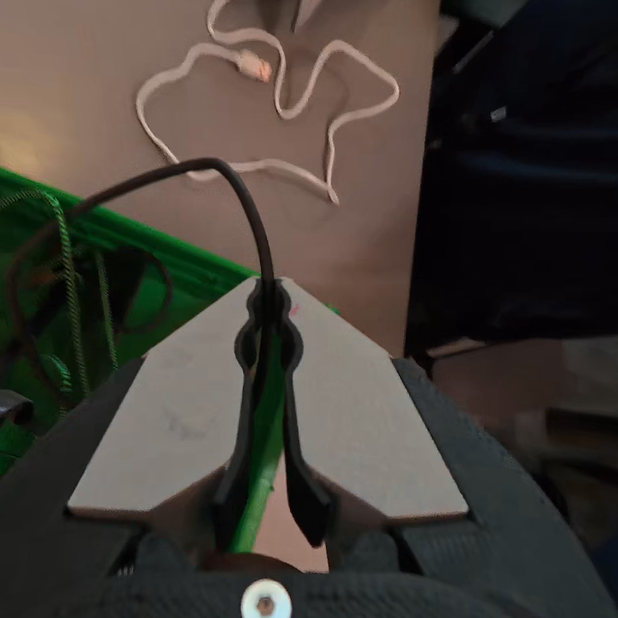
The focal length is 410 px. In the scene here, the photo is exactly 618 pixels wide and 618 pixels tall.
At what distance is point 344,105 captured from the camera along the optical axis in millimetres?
429

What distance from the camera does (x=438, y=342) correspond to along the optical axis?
0.699m

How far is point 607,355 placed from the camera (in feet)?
5.499

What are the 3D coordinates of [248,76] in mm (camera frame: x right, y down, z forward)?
(-59, -217, 389)

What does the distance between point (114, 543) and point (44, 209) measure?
26.5 cm

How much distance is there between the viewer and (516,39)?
464mm

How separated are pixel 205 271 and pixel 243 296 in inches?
7.18

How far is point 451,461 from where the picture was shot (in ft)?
0.244

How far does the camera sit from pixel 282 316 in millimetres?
114

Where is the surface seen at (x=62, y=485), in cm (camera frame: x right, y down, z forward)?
(-4.0, 2.9, 6.3)

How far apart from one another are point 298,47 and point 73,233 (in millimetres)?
288

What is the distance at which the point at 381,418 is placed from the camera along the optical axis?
81 mm

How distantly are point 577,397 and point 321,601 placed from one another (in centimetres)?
186.6

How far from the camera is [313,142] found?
41.4cm

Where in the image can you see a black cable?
(204, 165)
